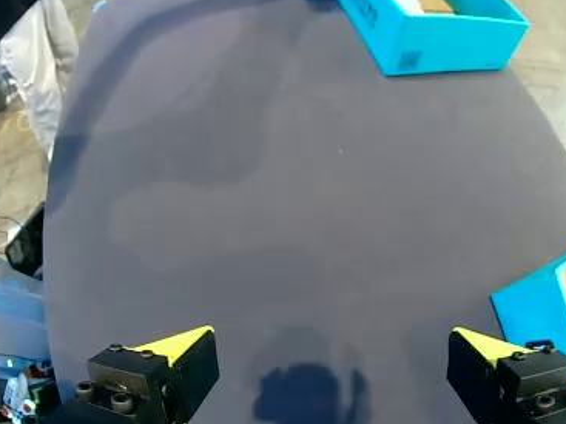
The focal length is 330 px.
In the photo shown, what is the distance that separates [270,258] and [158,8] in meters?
0.70

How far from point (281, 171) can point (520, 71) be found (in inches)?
85.40

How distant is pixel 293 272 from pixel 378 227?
128 mm

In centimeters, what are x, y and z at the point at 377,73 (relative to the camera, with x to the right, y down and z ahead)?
(16.3, -25.4, 53.2)

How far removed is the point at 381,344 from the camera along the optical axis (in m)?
0.36

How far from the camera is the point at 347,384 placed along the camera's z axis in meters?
0.34

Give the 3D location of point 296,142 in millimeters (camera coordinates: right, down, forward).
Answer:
(19, -104, 478)

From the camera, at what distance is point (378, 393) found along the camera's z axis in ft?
1.11

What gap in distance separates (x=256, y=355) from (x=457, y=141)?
1.458 feet

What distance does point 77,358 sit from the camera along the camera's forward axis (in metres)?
0.37

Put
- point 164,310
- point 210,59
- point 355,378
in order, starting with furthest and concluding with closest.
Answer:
point 210,59
point 164,310
point 355,378

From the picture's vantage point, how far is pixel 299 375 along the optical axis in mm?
354

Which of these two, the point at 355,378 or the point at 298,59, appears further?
the point at 298,59

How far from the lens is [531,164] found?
44.8 cm

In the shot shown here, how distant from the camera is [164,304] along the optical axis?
1.296 feet

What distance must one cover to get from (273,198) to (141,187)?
0.681ft

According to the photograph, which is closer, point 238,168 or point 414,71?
point 238,168

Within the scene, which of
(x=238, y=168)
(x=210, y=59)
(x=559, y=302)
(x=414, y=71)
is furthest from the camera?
(x=210, y=59)

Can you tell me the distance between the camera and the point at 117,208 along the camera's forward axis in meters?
0.45

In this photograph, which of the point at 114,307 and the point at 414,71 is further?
the point at 414,71

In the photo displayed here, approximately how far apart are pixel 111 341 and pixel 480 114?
27.57 inches

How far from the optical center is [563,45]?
181.4cm

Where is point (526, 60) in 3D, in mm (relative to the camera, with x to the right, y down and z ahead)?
(1716, -1135, 1675)
